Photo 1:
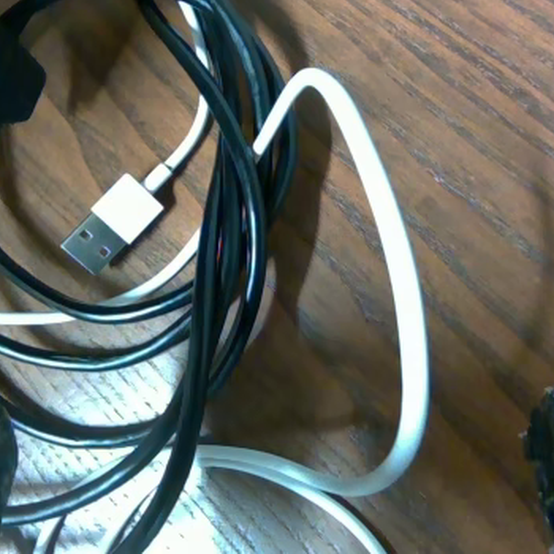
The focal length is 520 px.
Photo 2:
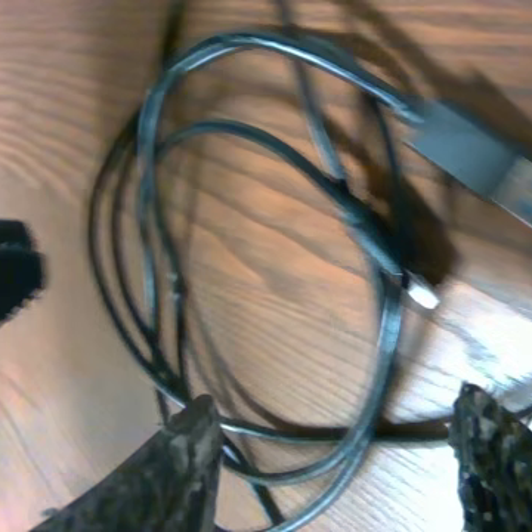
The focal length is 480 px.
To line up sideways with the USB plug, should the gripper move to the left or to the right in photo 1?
left

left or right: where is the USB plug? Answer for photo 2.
right

